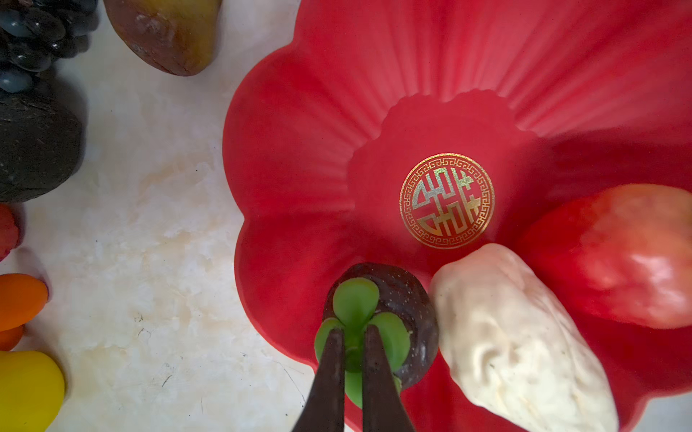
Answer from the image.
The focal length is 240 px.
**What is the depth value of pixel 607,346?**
127 mm

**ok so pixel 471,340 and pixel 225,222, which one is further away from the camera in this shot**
pixel 225,222

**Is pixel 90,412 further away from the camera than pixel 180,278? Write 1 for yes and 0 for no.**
1

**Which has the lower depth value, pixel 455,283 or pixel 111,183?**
pixel 455,283

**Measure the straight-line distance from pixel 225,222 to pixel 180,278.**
65 mm

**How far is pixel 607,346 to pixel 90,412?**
430 mm

